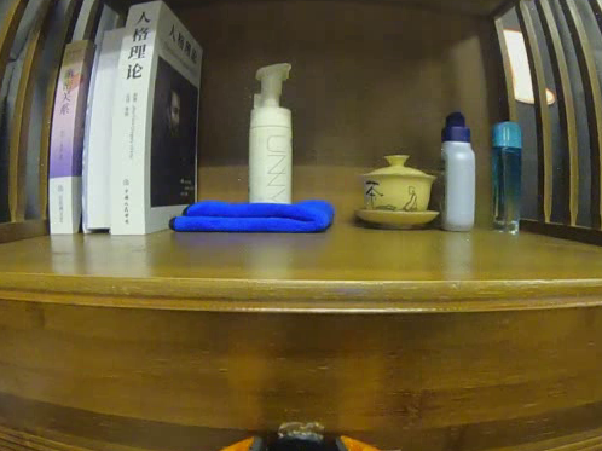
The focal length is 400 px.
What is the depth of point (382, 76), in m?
0.435
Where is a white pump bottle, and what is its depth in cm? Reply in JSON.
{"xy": [267, 119], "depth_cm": 36.7}
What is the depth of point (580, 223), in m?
0.303
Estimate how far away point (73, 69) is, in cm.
29.9
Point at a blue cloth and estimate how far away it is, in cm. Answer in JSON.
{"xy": [208, 215], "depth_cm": 35.4}
